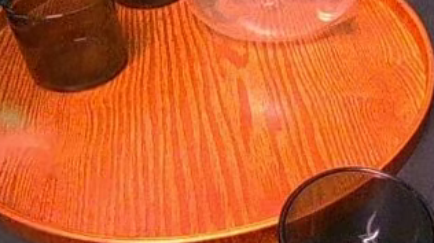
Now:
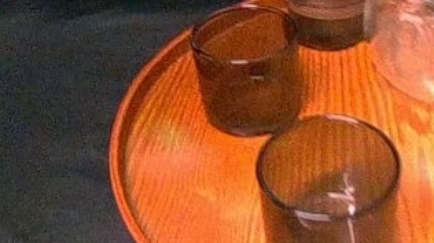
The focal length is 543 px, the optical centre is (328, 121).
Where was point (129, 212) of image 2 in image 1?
out of view
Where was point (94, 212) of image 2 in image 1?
out of view
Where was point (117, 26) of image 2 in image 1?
out of view
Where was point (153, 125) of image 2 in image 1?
out of view
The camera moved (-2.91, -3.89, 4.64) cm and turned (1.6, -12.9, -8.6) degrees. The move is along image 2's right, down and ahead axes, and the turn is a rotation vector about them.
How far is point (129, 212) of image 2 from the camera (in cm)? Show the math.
In image 1: out of view, so can't triangulate
Depth ≈ 28.4 cm
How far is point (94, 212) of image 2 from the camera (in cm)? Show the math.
In image 1: out of view, so can't triangulate
Depth ≈ 30.7 cm
